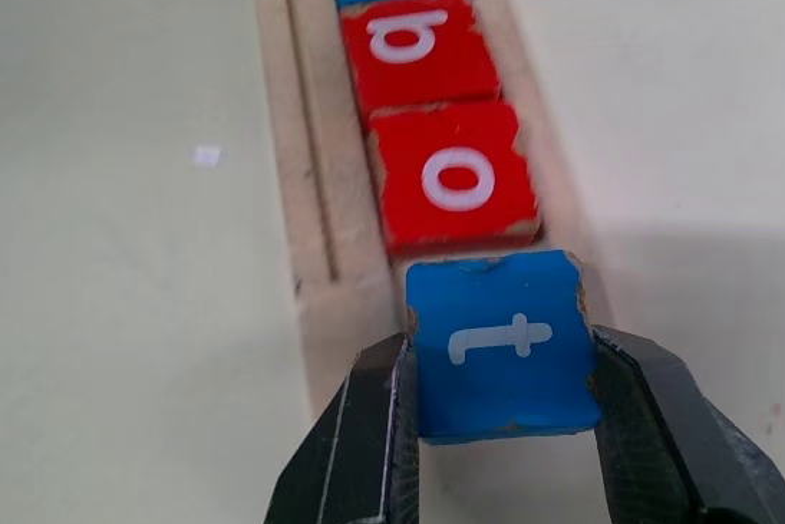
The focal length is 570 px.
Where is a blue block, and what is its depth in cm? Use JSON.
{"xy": [503, 336], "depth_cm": 9.5}
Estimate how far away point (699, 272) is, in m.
0.117
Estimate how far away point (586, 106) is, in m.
0.129
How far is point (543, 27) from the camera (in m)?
0.137
